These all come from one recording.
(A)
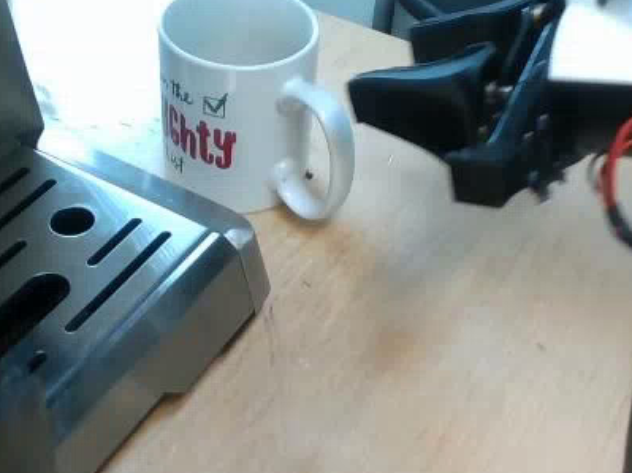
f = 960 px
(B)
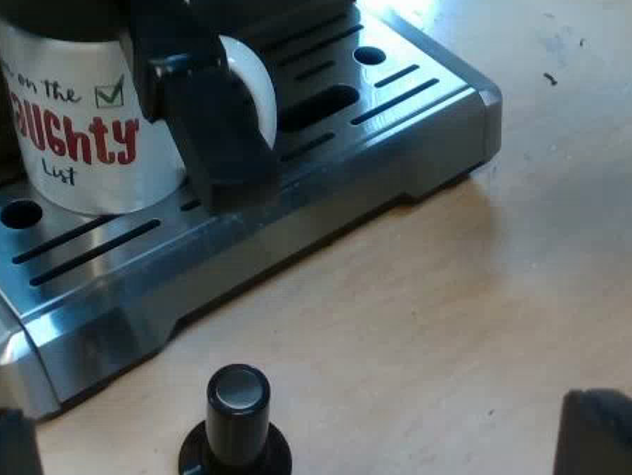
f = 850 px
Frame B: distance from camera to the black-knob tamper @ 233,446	34 cm
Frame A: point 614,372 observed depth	45 cm
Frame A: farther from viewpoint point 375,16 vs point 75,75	point 375,16
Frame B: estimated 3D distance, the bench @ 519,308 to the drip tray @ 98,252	22 cm
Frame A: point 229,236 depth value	42 cm
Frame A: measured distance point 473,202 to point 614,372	15 cm
